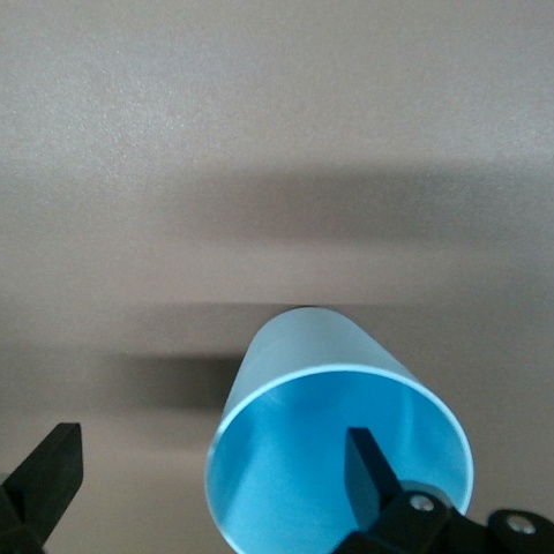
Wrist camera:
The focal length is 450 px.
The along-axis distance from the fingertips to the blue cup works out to 0.008 metres.
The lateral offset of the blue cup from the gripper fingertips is 0.019 metres right.
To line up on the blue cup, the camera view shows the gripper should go down.
